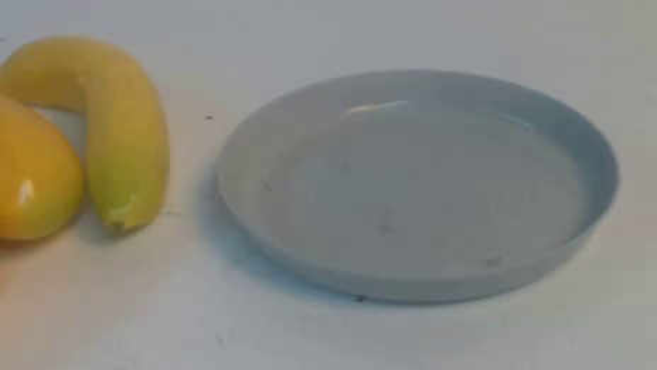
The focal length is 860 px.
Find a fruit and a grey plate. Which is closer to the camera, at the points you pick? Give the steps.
Fruit: pixel (29, 172), depth ≈ 36.0 cm
Grey plate: pixel (416, 180), depth ≈ 43.2 cm
Compare the depths: 36.0 < 43.2
Closer: fruit
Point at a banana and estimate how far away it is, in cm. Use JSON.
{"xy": [105, 115], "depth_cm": 40.5}
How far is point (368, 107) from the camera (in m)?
0.478
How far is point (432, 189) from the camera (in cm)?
42.7
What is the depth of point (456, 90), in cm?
48.4
